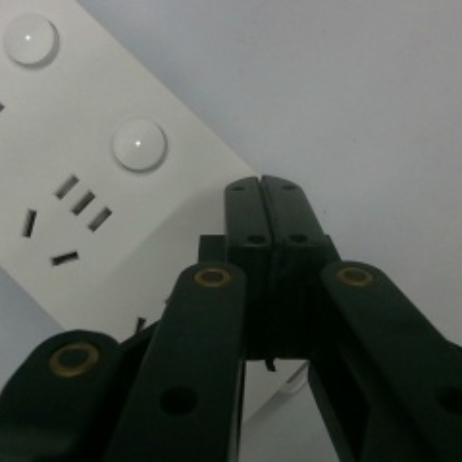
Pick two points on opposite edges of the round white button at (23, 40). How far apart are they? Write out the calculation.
Physical size ≈ 1.5 cm
Edge pixels: (4, 40), (58, 40)
Size in the image = 58 - 4 = 54 px
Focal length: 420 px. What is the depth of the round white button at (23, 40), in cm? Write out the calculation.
Distance from the camera = focal length · physical size / size in the image = 420 · 1.5 / 54 = 11.7 cm
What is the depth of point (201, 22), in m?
0.148
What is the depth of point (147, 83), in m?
0.118
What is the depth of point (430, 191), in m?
0.145
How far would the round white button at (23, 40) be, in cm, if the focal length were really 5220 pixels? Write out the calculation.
Distance from the camera = focal length · physical size / size in the image = 5220 · 1.5 / 54 = 145.0 cm
